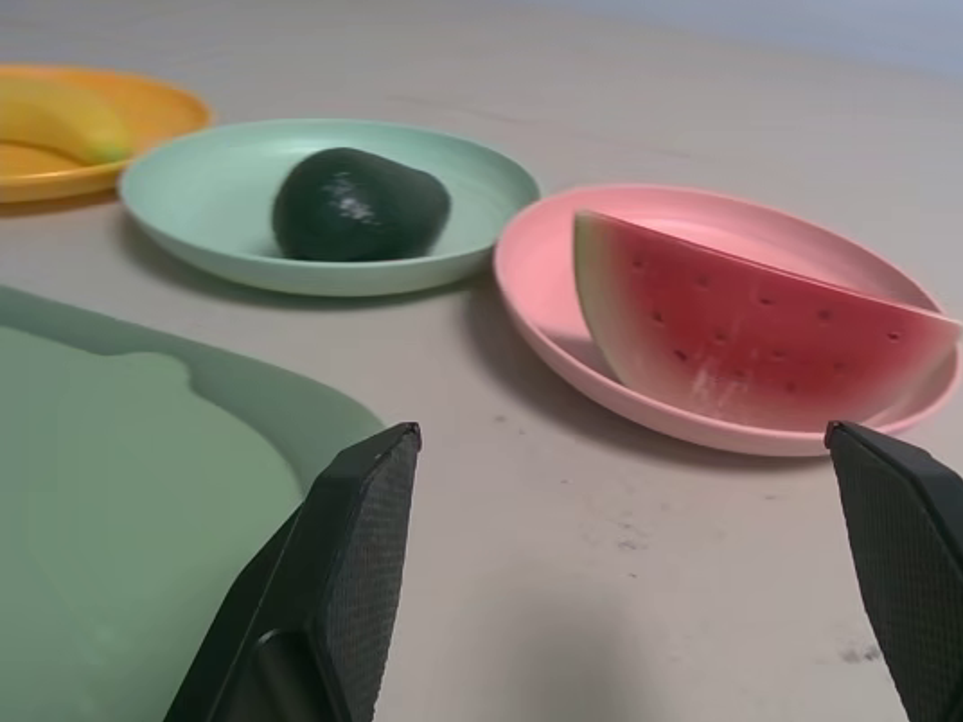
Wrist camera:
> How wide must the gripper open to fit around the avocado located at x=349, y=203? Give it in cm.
4.6 cm, roughly.
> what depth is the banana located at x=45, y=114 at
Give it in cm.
Close to 37.3 cm.
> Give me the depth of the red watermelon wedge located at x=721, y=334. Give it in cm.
I'd estimate 23.5 cm.
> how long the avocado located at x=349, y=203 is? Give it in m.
Looks like 0.073 m.
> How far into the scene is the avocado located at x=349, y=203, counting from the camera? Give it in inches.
Estimated at 11.0 in.
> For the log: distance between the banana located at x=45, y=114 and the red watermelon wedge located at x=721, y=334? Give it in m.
0.380 m
